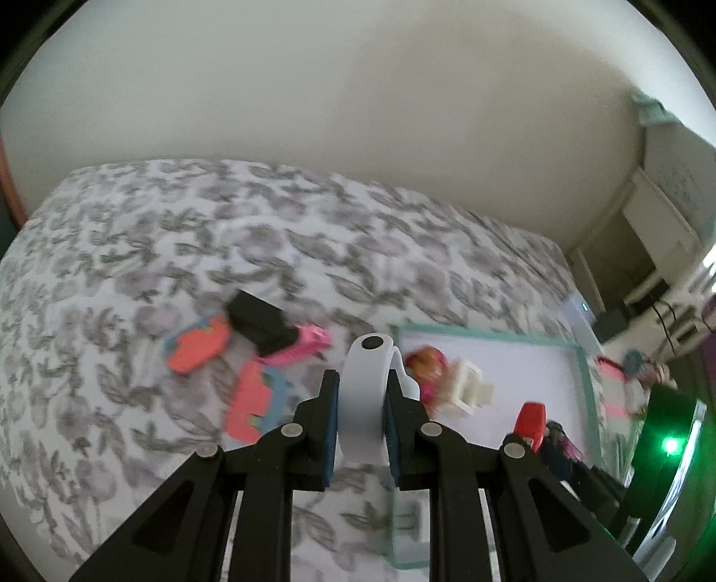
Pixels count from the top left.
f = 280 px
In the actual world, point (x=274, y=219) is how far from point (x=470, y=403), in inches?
12.6
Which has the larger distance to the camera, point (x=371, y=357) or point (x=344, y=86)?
point (x=344, y=86)
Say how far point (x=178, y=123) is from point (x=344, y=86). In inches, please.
13.0
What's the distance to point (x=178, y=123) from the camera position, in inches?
14.3
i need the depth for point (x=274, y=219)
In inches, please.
13.5
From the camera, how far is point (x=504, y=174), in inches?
16.2
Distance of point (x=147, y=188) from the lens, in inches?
13.7
